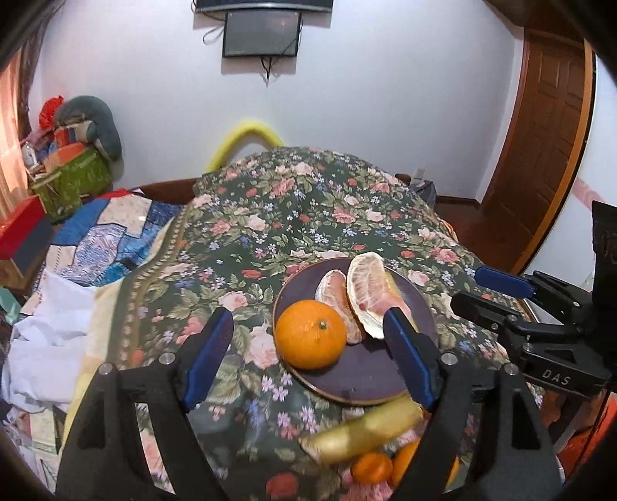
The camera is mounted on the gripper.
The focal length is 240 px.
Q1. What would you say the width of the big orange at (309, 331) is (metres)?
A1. 0.065

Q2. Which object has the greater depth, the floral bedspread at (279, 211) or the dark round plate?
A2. floral bedspread

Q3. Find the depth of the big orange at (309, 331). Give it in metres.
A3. 0.192

